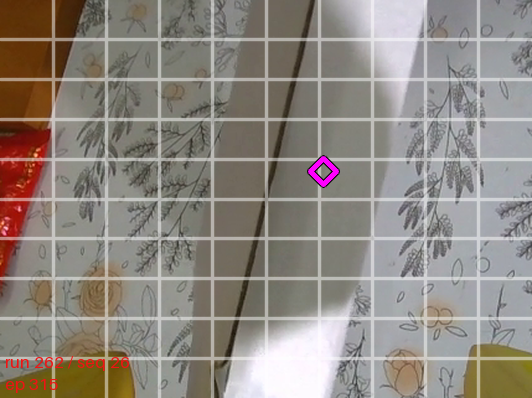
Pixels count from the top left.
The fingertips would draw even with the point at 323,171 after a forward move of 1.3 cm.
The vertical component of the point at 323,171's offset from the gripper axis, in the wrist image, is 3.7 cm up.
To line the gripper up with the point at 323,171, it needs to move 0.4 cm to the right.
